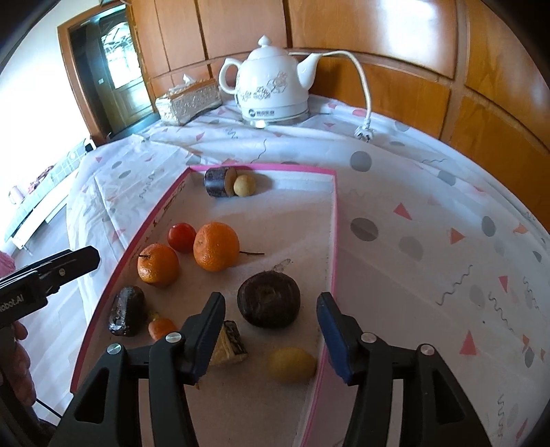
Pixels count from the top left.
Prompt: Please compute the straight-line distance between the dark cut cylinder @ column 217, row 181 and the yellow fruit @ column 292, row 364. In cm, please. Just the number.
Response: 19.1

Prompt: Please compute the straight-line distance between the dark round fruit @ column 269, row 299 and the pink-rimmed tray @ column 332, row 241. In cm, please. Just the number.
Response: 7.1

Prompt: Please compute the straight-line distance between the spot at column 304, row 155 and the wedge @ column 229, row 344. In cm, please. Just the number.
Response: 26.0

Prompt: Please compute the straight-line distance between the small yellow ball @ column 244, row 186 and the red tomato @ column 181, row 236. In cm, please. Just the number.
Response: 8.7

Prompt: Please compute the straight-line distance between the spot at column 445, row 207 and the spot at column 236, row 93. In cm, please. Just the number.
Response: 43.8

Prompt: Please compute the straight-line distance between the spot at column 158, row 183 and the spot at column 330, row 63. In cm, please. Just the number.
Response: 42.9

